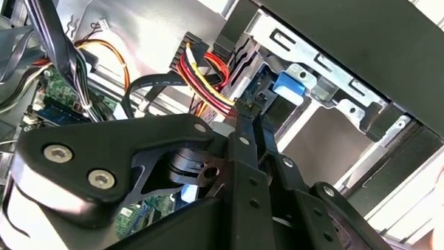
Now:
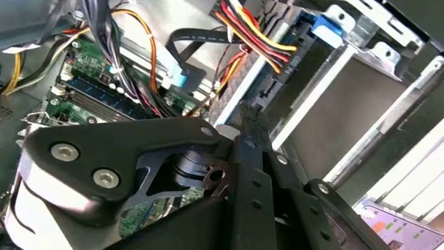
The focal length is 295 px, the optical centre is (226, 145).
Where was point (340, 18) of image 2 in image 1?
[302, 76]
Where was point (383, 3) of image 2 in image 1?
[342, 67]
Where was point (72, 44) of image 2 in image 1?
[43, 72]
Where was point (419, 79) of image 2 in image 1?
[383, 137]
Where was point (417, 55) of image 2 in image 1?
[381, 114]
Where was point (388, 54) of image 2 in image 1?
[352, 110]
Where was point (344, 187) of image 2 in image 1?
hidden
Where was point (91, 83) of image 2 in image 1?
[64, 112]
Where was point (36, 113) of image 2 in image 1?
[8, 142]
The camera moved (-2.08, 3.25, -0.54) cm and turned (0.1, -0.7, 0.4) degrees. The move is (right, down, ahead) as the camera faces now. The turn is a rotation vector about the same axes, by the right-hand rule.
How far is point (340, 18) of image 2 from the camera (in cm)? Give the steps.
Same point in image 1: (302, 76)
Lens distortion: small
With the camera's turn undone = (302, 76) rotated by (-0.1, 0.7, -0.4) degrees = (305, 76)
Parallax in y = 76 - 18 = 58 px
Pixels from centre = 76 - 145 = -69 px
Depth = (focal length × move down - pixels from centre × move ahead) / parallax = (295 × 3.25 - (-69) × (-0.54)) / 58 = (958.75 - 37.26) / 58 = 921.49 / 58 = 15.9 cm
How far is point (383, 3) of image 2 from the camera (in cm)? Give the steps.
Same point in image 1: (342, 67)
Lens distortion: small
With the camera's turn undone = (342, 67) rotated by (-0.1, 0.7, -0.4) degrees = (346, 66)
Parallax in y = 66 - 3 = 63 px
Pixels from centre = 66 - 145 = -79 px
Depth = (focal length × move down - pixels from centre × move ahead) / parallax = (295 × 3.25 - (-79) × (-0.54)) / 63 = (958.75 - 42.66) / 63 = 916.09 / 63 = 14.5 cm
